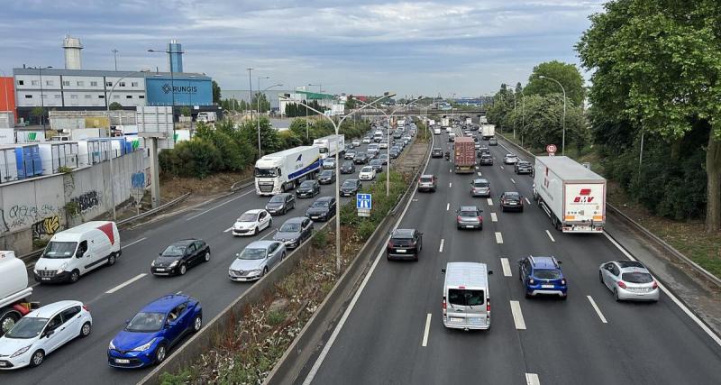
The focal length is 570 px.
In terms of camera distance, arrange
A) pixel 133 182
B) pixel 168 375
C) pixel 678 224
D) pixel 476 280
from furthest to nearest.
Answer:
pixel 133 182 → pixel 678 224 → pixel 476 280 → pixel 168 375

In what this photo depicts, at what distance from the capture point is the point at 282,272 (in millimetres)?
24984

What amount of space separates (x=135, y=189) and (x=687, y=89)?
40291mm

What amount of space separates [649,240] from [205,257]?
77.3 ft

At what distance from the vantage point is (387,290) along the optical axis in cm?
2345

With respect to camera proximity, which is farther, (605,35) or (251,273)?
(605,35)

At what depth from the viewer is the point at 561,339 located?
18000 mm

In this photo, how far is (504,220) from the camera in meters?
37.7

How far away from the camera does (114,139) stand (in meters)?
50.8

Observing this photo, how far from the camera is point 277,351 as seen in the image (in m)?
16.7

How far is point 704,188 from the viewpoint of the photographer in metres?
32.4

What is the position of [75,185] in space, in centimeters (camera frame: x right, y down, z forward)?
(-1843, -47, 3694)

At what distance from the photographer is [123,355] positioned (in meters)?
16.5

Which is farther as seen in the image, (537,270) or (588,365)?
(537,270)

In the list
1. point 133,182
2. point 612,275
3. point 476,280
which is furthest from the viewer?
point 133,182

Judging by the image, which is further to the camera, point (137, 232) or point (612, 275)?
point (137, 232)

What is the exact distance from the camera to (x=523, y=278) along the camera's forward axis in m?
23.5

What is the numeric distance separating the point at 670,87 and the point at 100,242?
28.7 m

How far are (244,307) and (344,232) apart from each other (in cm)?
1326

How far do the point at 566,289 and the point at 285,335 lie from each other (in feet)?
35.2

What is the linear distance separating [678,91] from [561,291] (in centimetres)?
1255

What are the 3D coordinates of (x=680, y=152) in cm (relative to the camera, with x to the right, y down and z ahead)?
(2120, -262, 3781)

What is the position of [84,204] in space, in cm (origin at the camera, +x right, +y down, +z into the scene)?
(-1847, 78, 3822)
